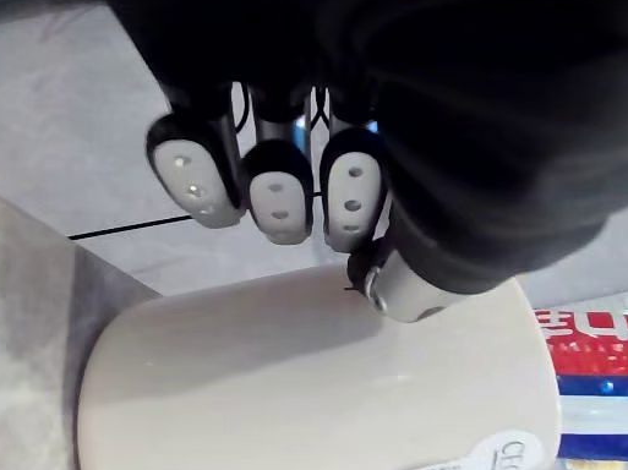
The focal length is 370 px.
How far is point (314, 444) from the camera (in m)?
0.113
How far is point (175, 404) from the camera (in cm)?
11.6
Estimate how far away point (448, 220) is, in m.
0.079
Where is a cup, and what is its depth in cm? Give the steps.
Pixel: (306, 410)
Edge pixels: (76, 444), (548, 349)
Span in the image = sqrt((548 - 76)^2 + (444 - 349)^2) = 481 px
True span: about 14.8 cm
Depth = focal length * true span / span in the image = 370 * 14.8 / 481 = 11.4 cm
